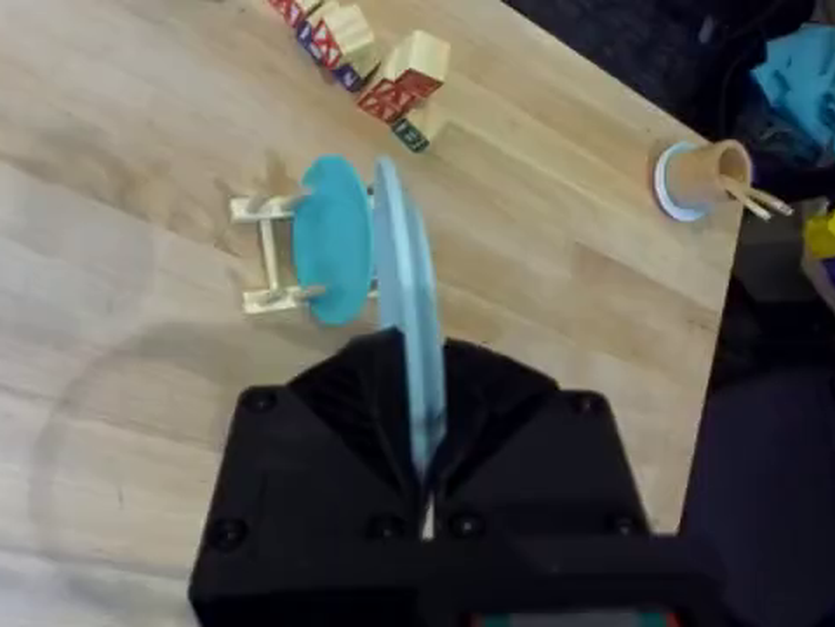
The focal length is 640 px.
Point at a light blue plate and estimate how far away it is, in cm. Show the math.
Position in the image: (333, 229)
Endpoints: (333, 155), (333, 324)
Size in pixels = 324 - 155 = 169 px
True size: about 11.2 cm
Distance = focal length * true size / size in pixels = 640 * 11.2 / 169 = 42.4 cm
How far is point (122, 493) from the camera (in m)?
0.424
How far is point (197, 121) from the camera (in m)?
0.461
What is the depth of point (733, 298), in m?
1.862
